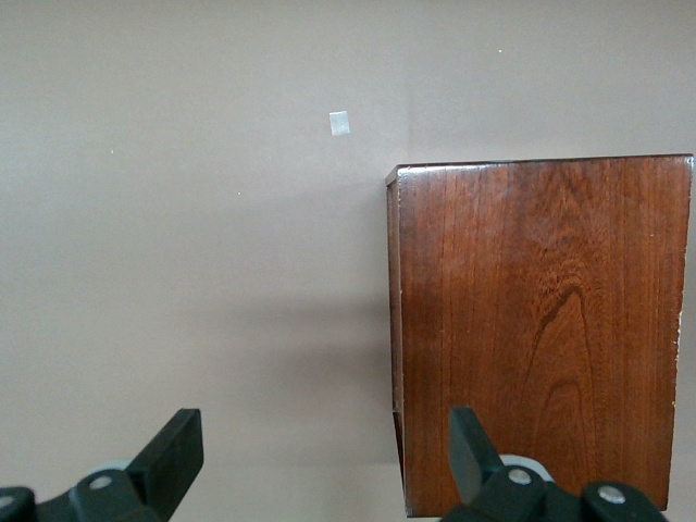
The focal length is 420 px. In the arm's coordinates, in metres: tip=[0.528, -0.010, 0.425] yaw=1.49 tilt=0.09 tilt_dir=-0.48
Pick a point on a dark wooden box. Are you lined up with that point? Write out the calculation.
Dark wooden box: at (544, 326)
Where the gripper would land: (354, 258)
Gap right in the picture ≈ 0.178 m
Gap up in the picture ≈ -0.035 m
Picture right, in the arm's axes = (cos(yaw), sin(yaw)) = (cos(1.49), sin(1.49)) = (0.081, 0.997)
Picture up, in the arm's axes = (-sin(yaw), cos(yaw)) = (-0.997, 0.081)
Move = gap right · picture right + gap up · picture up = 0.178 · (0.081, 0.997) + (-0.035) · (-0.997, 0.081) = (0.049, 0.175) m
Goal = tip + move = (0.528, -0.010) + (0.049, 0.175) = (0.577, 0.165) m
Length of the move = √(0.049² + 0.175²) = 0.182 m
Lined up (within 0.02 m)? 0.182 ≥ 0.02, so no
